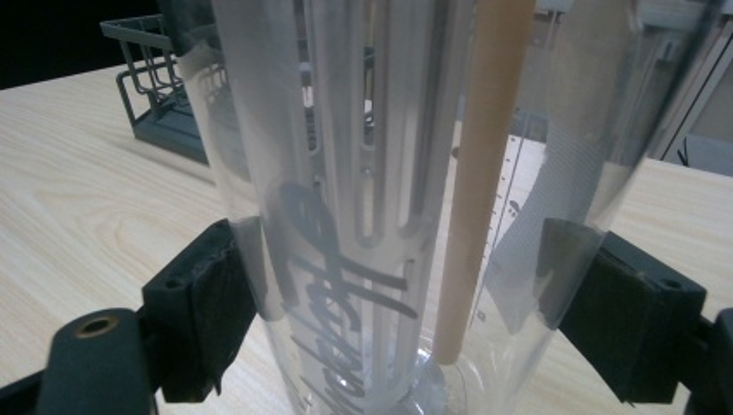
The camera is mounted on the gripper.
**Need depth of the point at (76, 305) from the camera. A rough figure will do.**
About 21 cm.

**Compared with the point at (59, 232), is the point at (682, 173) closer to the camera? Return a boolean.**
False

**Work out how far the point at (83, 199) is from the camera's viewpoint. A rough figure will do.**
About 29 cm.

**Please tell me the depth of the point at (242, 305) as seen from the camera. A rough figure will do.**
About 8 cm.

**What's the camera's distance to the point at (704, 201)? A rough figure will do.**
About 32 cm.

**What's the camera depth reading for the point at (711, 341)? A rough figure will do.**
About 6 cm.

